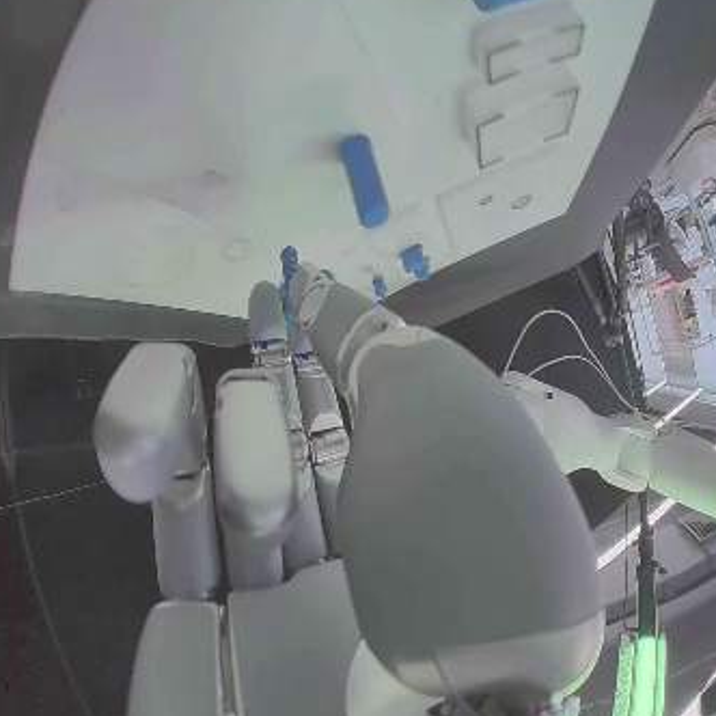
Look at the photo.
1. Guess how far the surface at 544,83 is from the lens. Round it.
approx. 11 cm
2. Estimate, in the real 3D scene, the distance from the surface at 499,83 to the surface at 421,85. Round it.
approx. 4 cm
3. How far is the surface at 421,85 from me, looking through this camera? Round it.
approx. 12 cm
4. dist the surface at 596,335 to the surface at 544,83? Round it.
approx. 77 cm
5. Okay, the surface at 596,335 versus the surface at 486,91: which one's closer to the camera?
the surface at 486,91
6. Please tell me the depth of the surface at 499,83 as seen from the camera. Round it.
approx. 11 cm
